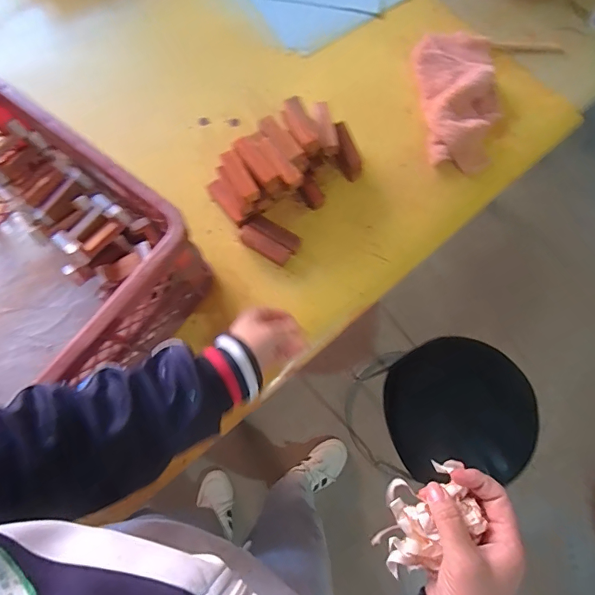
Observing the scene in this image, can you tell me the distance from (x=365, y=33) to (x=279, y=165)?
1.123ft

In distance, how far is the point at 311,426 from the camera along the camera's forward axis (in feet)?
3.964

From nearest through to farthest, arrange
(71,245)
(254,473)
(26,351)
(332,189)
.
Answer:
(71,245), (26,351), (332,189), (254,473)

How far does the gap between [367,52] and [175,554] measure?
74.7 cm

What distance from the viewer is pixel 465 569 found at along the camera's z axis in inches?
10.91

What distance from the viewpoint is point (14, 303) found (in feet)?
1.903

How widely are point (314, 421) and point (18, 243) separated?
2.861 feet

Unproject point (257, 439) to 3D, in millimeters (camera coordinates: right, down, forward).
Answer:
(-112, 394, 1172)

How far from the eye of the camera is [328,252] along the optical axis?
2.034ft

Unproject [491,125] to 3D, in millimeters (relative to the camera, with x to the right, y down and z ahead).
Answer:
(299, -265, 650)

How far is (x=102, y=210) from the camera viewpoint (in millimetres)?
503

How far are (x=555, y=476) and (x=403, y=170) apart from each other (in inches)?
39.46

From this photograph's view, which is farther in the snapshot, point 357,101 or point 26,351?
point 357,101

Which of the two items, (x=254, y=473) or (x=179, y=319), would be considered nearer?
(x=179, y=319)

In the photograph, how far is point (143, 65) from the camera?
684mm

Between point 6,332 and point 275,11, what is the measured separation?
2.189 ft

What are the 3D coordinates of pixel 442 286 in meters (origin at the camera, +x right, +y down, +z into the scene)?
(0.480, -0.037, 1.388)

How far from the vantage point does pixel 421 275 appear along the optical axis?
1.398 meters

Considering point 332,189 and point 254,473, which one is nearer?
point 332,189

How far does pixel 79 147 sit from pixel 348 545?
1.054m

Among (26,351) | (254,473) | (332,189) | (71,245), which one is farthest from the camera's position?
(254,473)

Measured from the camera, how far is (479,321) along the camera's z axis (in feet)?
4.403

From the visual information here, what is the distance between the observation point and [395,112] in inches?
26.28
